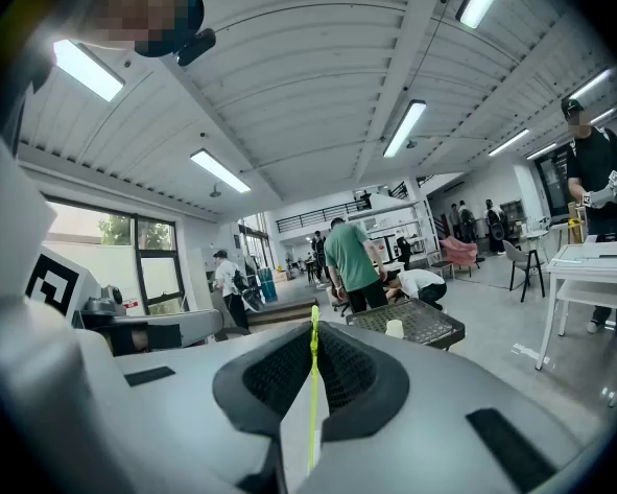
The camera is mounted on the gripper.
Prompt: Find the cup. Give the pixel, then the depth in meters.
Response: [396, 328], 0.71 metres

Prompt: Estimate the camera's range to the spot at pixel [198, 125]. Report lengths in meters. Digits only.
Response: 1.30

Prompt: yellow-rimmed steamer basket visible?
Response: no

Prompt: Point to any table, then give the depth in meters.
Response: [427, 322], 0.76 metres

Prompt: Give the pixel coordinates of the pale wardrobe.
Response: no pale wardrobe visible

